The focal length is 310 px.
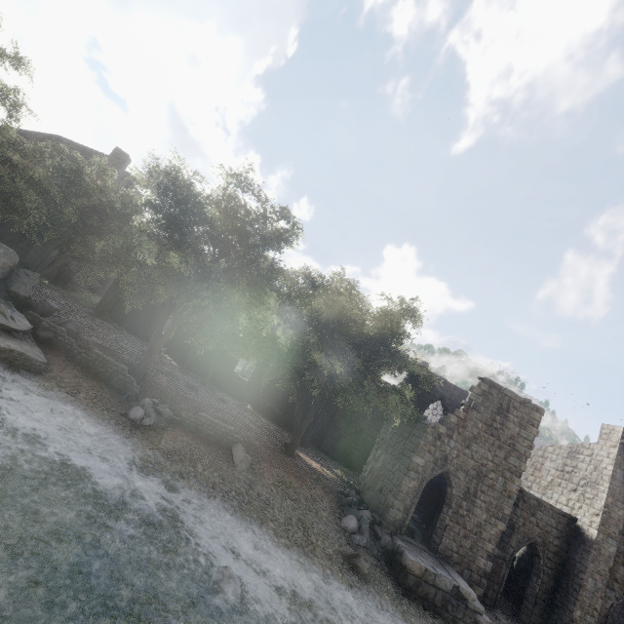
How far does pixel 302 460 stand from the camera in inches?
773

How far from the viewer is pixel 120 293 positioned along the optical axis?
2909cm

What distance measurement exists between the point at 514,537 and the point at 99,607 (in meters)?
20.6

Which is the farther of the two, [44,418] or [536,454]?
[536,454]

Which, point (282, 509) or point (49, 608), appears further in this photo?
point (282, 509)

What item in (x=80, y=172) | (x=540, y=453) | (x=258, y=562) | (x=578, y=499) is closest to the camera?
(x=258, y=562)

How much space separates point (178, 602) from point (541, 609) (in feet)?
68.1

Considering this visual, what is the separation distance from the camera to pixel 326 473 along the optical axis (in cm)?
2023

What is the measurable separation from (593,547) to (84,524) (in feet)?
78.7

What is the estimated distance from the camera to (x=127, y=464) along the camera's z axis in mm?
10734

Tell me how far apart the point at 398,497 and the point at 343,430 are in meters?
14.0

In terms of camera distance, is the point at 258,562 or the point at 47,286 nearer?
the point at 258,562

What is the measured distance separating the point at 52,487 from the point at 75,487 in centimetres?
55

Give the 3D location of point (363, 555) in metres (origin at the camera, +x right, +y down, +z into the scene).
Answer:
(2.30, 10.95, 14.05)

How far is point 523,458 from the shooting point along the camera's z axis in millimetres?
17500

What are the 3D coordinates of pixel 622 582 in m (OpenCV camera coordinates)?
(16.90, 14.73, 16.98)

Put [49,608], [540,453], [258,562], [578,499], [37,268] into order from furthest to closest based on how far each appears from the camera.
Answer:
[37,268]
[540,453]
[578,499]
[258,562]
[49,608]

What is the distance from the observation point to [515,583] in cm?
1994

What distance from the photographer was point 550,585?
17453mm

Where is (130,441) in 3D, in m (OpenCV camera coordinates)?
(-6.91, 4.91, 11.85)

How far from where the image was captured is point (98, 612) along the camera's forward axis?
255 inches

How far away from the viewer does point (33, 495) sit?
8.02 meters

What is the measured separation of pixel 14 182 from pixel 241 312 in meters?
12.7
